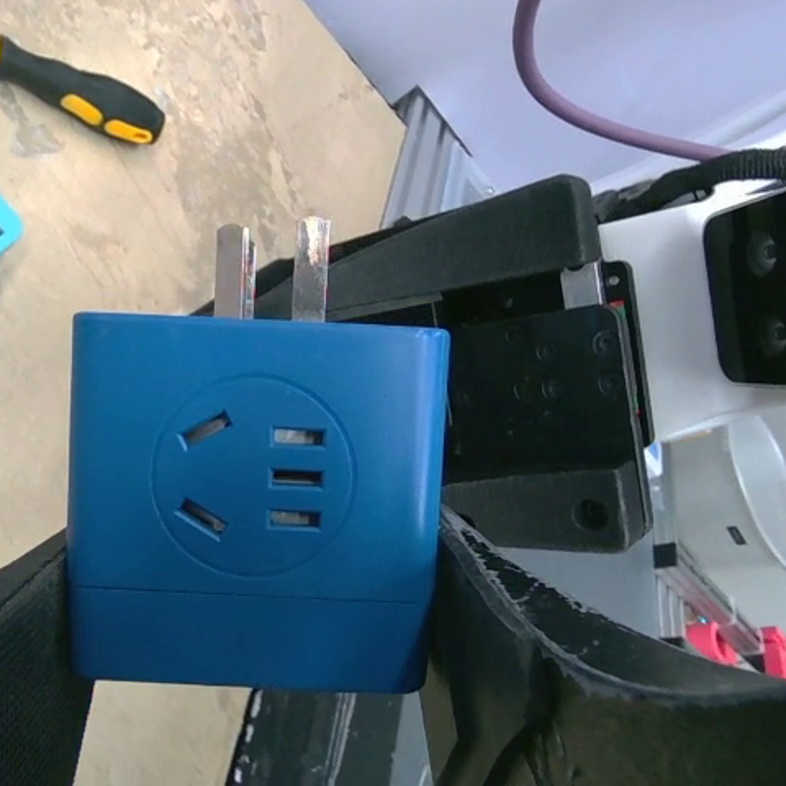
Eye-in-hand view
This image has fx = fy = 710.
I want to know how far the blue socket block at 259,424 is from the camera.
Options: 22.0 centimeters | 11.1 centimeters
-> 11.1 centimeters
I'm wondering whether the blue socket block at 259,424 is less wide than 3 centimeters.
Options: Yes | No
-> No
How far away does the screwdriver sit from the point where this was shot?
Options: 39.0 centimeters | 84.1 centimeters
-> 39.0 centimeters
